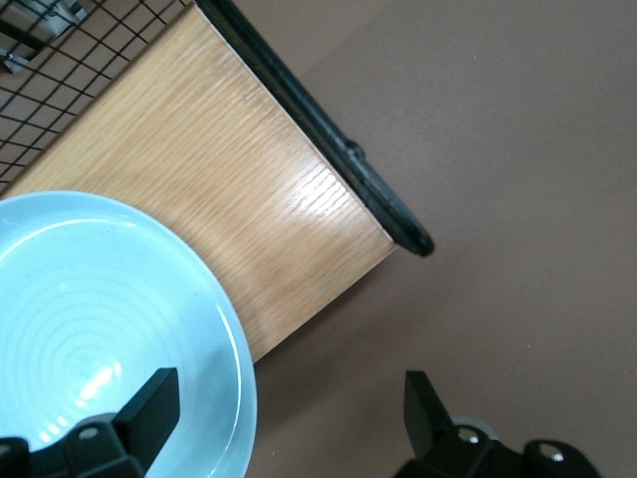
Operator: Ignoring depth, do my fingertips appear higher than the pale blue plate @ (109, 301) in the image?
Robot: No
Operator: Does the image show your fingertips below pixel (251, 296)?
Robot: Yes
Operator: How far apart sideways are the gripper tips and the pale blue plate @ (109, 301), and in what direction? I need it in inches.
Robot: Left 3.7 in
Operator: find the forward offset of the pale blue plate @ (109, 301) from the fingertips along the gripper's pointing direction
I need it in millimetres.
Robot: 30 mm
